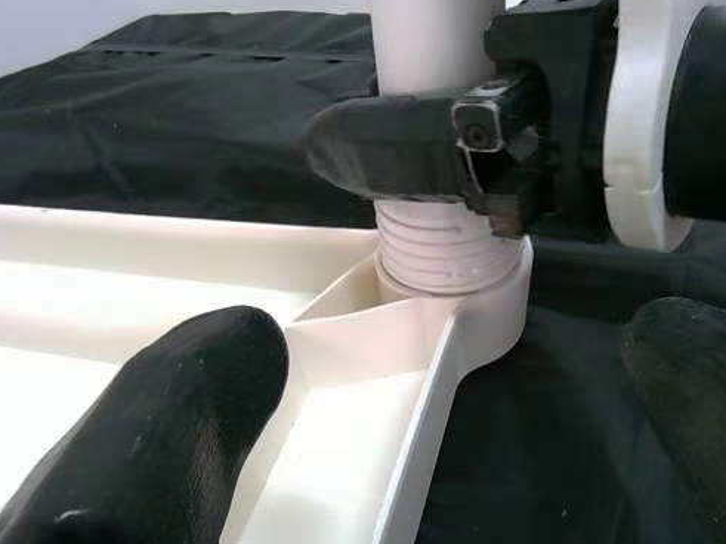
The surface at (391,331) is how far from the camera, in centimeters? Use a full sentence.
In camera coordinates, the surface at (391,331) has a depth of 18.0cm.

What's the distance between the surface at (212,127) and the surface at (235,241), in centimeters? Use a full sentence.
The direct distance between the surface at (212,127) and the surface at (235,241) works out to 14.2cm.

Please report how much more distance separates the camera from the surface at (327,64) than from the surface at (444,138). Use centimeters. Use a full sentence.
The camera's distance to the surface at (327,64) is greater than its distance to the surface at (444,138) by 29.9cm.

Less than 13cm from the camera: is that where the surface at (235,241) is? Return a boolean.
false

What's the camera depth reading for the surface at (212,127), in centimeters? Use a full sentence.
The distance from the camera to the surface at (212,127) comes out to 35.0cm.

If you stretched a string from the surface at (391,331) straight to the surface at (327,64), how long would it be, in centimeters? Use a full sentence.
The actual distance between the surface at (391,331) and the surface at (327,64) is close to 30.5cm.

